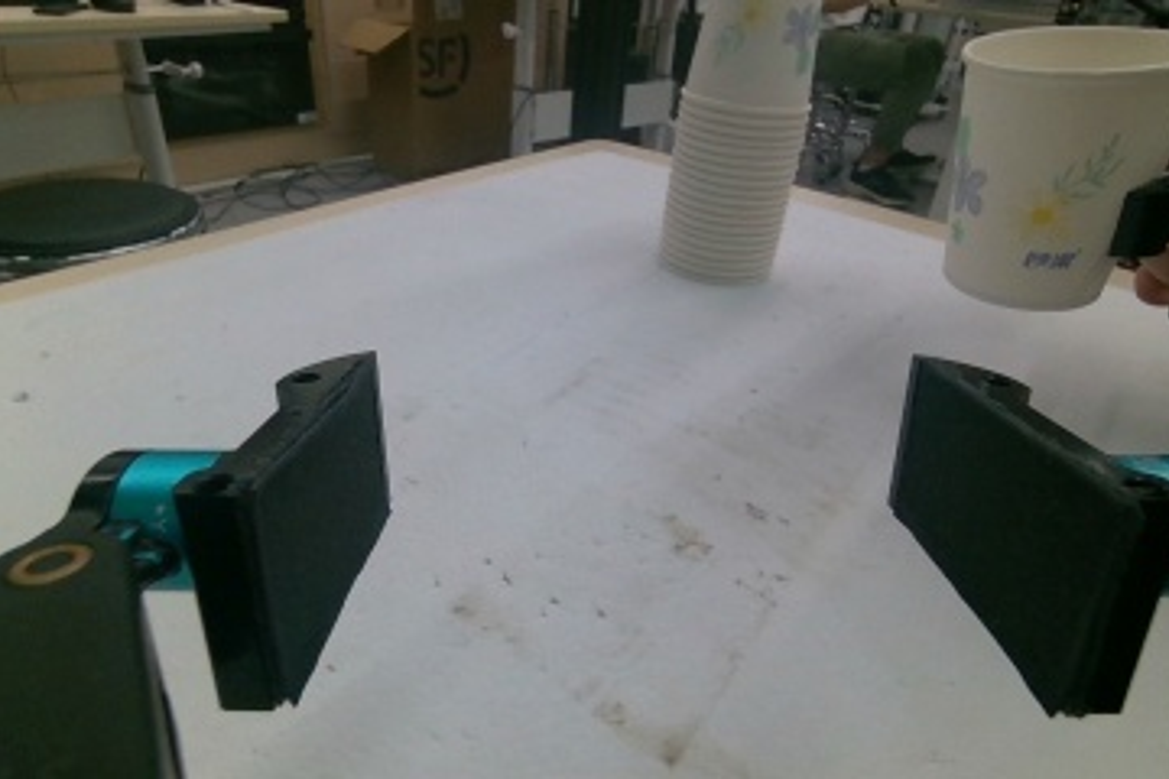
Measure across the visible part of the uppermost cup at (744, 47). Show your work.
Actual span ≈ 5.9 cm
Opposite edges: (699, 41), (812, 57)
Apparent span = √((812 - 699)² + (57 - 41)²) = 114 px
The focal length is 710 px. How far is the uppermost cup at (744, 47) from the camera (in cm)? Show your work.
Distance from the camera = focal length · actual span / apparent span = 710 · 5.9 / 114 = 36.7 cm
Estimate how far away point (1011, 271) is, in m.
0.243
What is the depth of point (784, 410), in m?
0.307
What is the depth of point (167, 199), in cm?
108.2
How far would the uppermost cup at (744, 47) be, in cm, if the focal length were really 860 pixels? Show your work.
Distance from the camera = focal length · actual span / apparent span = 860 · 5.9 / 114 = 44.5 cm
